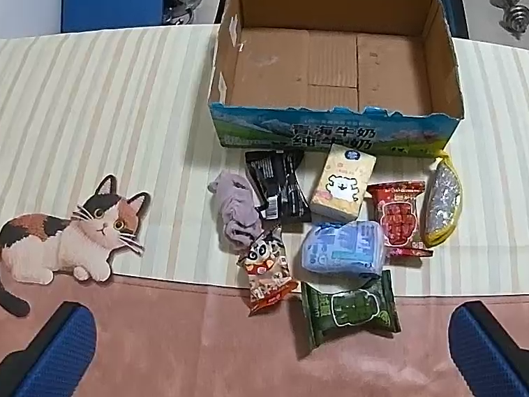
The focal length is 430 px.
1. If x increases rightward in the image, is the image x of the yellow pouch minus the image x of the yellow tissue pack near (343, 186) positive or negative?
Positive
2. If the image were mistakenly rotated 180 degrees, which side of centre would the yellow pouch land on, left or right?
Left
